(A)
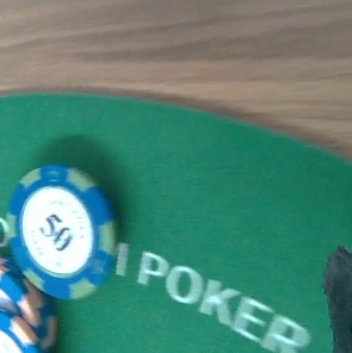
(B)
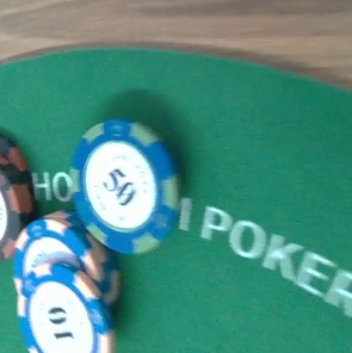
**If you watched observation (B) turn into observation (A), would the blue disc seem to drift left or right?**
left

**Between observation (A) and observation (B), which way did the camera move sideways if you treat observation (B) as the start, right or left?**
right

